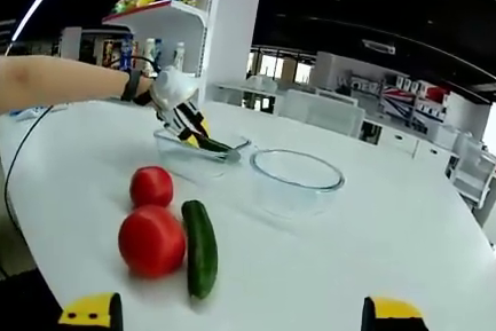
1. Given a 4.6 cm finger opening, is the cucumber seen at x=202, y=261 too wide? (Y/N)
N.
2. Relative to the cucumber seen at x=202, y=261, where is the red tomato seen at x=151, y=238 along the camera's left/right, up/down and forward/back axes?
Left: 4.7 cm, up: 2.7 cm, back: 1.9 cm.
